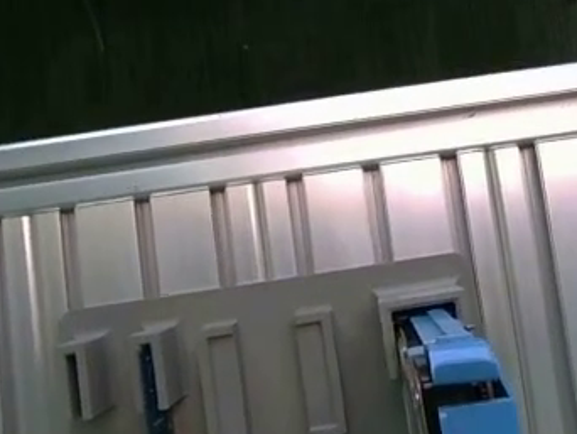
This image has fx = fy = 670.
- the surface at x=449, y=65 or the holder seen at x=225, y=389 in front: the holder seen at x=225, y=389
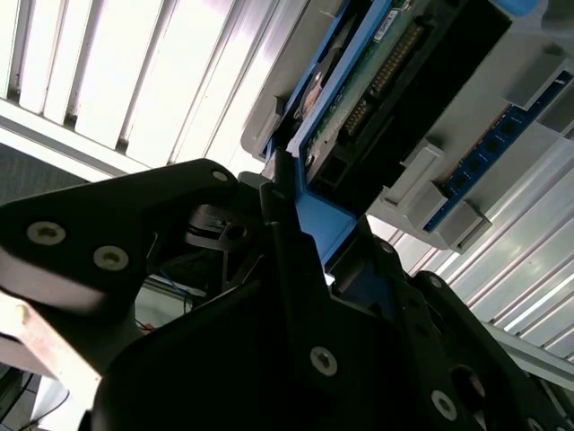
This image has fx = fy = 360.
- the surface at x=139, y=57 or the blue carrier seen at x=325, y=224 in front: the blue carrier seen at x=325, y=224
